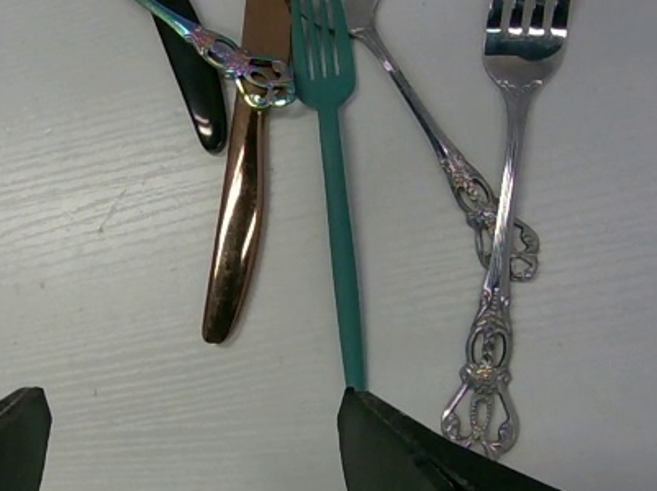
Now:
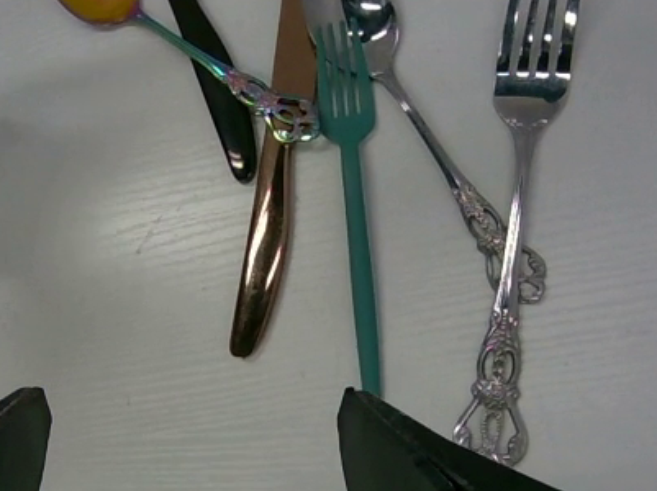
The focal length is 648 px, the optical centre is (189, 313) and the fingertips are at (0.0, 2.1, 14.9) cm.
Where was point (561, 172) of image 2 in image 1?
[556, 138]
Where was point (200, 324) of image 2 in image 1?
[170, 308]
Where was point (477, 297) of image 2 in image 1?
[466, 274]
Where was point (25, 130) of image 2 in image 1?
out of view
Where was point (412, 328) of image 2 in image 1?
[396, 308]
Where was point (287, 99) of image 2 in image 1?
[259, 59]
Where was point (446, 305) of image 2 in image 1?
[433, 283]
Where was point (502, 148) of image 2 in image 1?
[493, 112]
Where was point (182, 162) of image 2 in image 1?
[146, 131]
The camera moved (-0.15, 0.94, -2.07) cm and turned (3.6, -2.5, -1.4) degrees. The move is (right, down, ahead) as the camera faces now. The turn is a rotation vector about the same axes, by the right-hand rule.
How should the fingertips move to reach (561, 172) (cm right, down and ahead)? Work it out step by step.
Same point in image 1: (556, 138)
Lens distortion: small
With the camera's turn undone = (556, 138) rotated by (-3.6, 2.5, 1.4) degrees = (592, 186)
Disparity in x = 592 - 561 = 31 px
Pixels from centre = 592 - 189 = 403 px
Depth = (focal length * move right - pixels from centre * move ahead) / disparity = (648 * (-0.15) - 403 * (-2.07)) / 31 = (-97.2 - (-834.21)) / 31 = 737.01 / 31 = 23.8 cm
Right of the camera ≈ 13.8 cm
Down from the camera ≈ -5.3 cm
Offset = (right, down, depth) - fingertips = (13.8, -5.3, 23.8) - (0.0, 2.1, 14.9) = (13.8, -7.4, 8.9) cm
Between the fingers? no
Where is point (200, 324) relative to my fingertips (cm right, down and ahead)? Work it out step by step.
Same point in image 1: (170, 308)
Lens distortion: small
With the camera's turn undone = (170, 308) rotated by (-3.6, 2.5, 1.4) degrees = (198, 349)
Disparity in y = 349 - 324 = 25 px
Pixels from centre = 349 - 313 = 36 px
Depth = (focal length * move down - pixels from centre * move ahead) / disparity = (648 * 0.94 - 36 * (-2.07)) / 25 = (609.12 - (-74.52)) / 25 = 683.64 / 25 = 27.3 cm
Right of the camera = (x - centre x) * depth / focal length = (200 - 189) * 27.3 / 648 = 0.5 cm
Down from the camera = (y - centre y) * depth / focal length = (324 - 313) * 27.3 / 648 = 0.5 cm
Offset = (right, down, depth) - fingertips = (0.5, 0.5, 27.3) - (0.0, 2.1, 14.9) = (0.5, -1.6, 12.4) cm
Between the fingers? no
